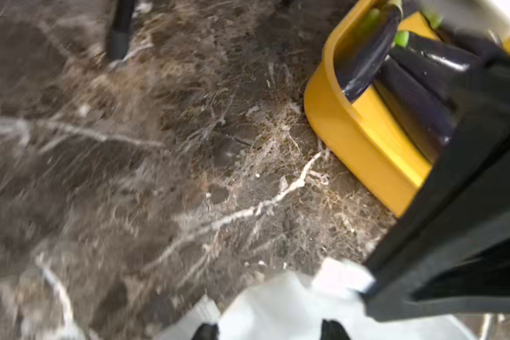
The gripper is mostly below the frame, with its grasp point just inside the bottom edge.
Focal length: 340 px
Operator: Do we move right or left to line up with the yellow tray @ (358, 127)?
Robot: right
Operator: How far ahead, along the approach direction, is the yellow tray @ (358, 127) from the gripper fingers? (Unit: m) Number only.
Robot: 0.179
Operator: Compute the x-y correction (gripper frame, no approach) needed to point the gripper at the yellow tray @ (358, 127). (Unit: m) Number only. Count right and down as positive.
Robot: (0.074, 0.022)
